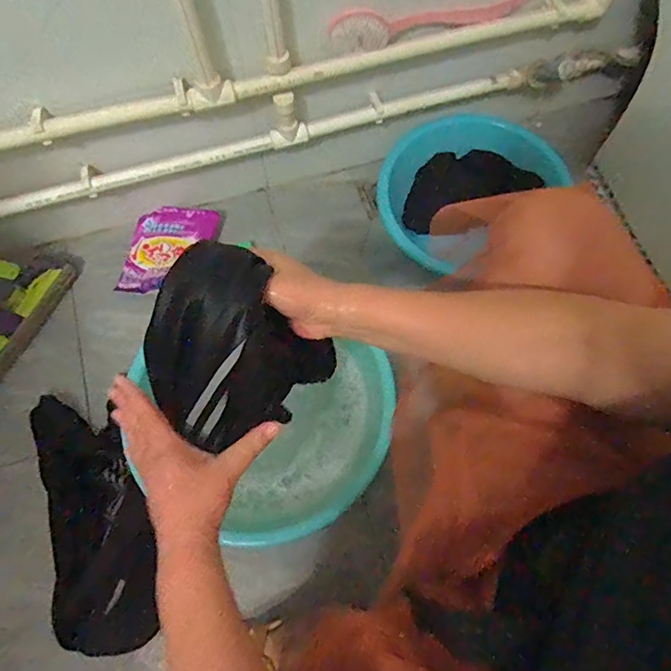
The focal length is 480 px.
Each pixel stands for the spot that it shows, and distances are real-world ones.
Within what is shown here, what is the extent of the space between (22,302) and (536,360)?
84.0 cm

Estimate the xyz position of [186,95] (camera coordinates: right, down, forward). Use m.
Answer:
(-0.213, -0.344, 0.683)

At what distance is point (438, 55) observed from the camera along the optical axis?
0.771 m

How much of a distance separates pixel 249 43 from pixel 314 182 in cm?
37.0

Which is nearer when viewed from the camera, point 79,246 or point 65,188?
point 65,188

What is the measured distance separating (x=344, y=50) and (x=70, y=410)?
73.4cm

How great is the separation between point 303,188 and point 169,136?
292mm

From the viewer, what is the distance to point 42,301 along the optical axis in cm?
85.8

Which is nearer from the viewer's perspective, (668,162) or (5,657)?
(5,657)

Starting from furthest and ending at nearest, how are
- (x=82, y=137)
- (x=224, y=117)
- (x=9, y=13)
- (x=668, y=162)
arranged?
1. (x=668, y=162)
2. (x=224, y=117)
3. (x=82, y=137)
4. (x=9, y=13)

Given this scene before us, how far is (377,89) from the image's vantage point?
834mm

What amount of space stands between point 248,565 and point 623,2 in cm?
108.3

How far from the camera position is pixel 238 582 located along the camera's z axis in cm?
72.8

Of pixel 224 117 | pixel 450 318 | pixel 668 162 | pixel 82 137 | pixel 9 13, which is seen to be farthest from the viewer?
pixel 668 162

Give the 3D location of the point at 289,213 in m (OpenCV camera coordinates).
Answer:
(-0.093, -0.249, 0.974)

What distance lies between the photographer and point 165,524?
35.9 centimetres

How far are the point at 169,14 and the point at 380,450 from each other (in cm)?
64.8

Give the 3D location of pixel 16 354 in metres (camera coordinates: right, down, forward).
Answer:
(-0.546, 0.033, 0.827)

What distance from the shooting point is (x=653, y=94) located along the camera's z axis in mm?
775

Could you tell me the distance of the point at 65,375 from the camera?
83.2 cm

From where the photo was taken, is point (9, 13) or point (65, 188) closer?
point (9, 13)

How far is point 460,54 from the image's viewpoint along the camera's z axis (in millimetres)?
782

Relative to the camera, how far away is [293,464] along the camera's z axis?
2.431 feet
